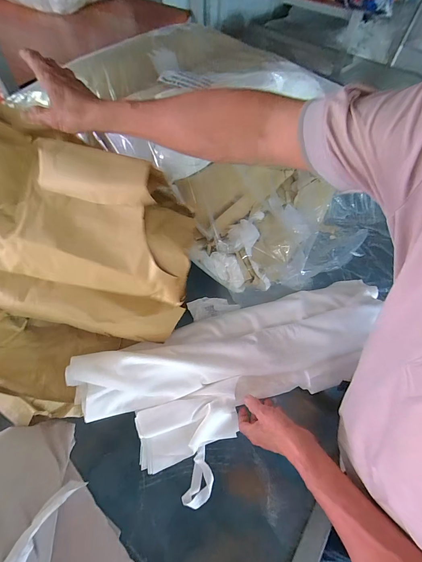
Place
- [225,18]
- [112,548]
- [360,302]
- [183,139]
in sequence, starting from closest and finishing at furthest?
1. [183,139]
2. [112,548]
3. [360,302]
4. [225,18]

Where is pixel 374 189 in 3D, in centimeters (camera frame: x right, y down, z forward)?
(16.5, -9.3, 28.3)

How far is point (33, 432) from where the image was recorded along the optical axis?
479 mm

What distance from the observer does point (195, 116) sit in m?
0.34

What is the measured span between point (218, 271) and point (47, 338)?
0.38 meters

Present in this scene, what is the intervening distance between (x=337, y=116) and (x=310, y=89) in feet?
1.81

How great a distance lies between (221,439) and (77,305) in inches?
14.29

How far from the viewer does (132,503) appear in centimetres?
45.9

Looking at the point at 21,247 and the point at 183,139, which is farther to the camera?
the point at 21,247

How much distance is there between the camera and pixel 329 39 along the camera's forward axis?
5.699 ft

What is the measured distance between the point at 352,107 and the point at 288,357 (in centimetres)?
43.3

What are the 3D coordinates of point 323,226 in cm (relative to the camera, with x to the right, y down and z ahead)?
(30.7, -14.8, 76.7)

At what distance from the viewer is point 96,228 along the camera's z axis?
453 mm

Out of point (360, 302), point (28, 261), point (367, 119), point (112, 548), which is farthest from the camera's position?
point (360, 302)

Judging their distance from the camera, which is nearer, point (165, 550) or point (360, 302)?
point (165, 550)

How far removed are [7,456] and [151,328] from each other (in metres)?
0.29

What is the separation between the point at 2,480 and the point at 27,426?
0.09 m

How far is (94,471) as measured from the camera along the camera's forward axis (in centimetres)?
47.4

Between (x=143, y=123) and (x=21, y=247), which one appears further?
(x=21, y=247)

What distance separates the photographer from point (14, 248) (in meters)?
0.47

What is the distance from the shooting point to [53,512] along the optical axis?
1.251ft

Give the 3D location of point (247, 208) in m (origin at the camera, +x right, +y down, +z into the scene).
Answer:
(0.082, -0.164, 0.636)

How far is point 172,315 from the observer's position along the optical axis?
543mm
